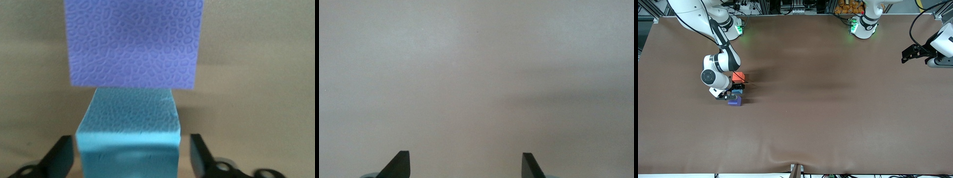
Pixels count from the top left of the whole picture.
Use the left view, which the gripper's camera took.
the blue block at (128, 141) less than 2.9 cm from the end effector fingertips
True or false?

False.

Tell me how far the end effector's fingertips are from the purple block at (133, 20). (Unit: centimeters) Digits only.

10.7

